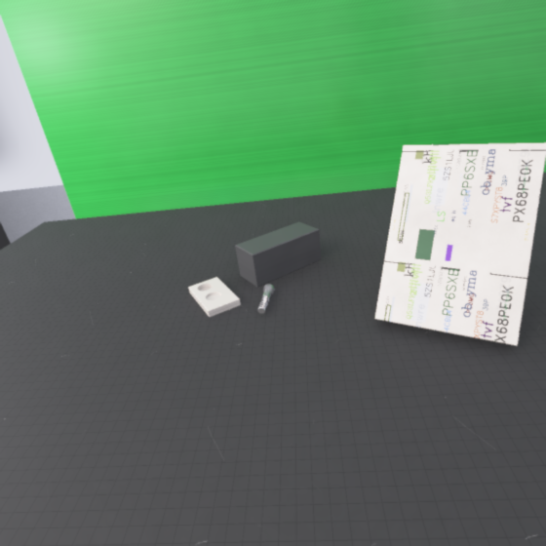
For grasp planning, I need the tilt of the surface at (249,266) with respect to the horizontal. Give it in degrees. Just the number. 89
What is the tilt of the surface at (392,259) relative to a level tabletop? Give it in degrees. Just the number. 56
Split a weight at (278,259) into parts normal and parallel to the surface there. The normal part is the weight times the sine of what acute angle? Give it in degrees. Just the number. 0
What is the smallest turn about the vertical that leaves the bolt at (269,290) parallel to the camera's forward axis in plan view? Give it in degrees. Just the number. 13
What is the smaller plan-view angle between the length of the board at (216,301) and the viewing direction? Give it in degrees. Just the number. 26
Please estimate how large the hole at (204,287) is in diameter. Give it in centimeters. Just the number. 2
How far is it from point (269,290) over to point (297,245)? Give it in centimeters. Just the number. 7
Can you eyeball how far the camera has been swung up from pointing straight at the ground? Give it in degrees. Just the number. 62
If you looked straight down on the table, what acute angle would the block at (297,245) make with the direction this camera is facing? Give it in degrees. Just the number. 59
